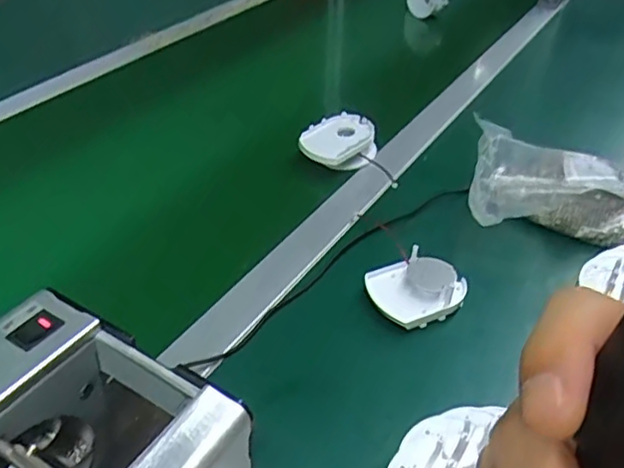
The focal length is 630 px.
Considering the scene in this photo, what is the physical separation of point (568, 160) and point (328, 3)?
2.997ft

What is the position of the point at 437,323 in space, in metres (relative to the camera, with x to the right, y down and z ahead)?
(0.101, 0.072, 0.510)

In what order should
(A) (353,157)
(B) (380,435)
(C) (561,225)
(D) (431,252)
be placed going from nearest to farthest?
1. (B) (380,435)
2. (D) (431,252)
3. (C) (561,225)
4. (A) (353,157)

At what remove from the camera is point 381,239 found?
1.861ft

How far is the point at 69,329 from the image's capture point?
0.28m

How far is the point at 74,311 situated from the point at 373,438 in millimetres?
216

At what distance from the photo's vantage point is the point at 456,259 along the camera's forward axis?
1.802 ft

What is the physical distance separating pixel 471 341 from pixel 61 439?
0.31 m

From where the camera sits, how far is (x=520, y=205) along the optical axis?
59.9 centimetres

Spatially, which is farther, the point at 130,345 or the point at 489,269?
the point at 489,269

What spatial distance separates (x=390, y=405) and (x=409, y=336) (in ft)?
0.25

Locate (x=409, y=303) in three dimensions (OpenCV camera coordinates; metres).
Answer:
(0.080, 0.057, 0.523)

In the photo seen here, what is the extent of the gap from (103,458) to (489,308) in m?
0.34

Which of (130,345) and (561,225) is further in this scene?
(561,225)

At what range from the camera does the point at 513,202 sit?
599 mm

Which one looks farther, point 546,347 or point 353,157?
point 353,157

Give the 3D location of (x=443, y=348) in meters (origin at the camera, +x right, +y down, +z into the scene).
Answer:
(0.102, 0.088, 0.489)

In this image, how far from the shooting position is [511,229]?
593 mm

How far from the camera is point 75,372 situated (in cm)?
29.5

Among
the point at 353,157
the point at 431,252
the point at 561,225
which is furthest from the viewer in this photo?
the point at 353,157

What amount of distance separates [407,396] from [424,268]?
5.06 inches

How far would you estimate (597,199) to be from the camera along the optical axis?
60.7 centimetres

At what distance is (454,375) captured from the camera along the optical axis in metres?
0.47
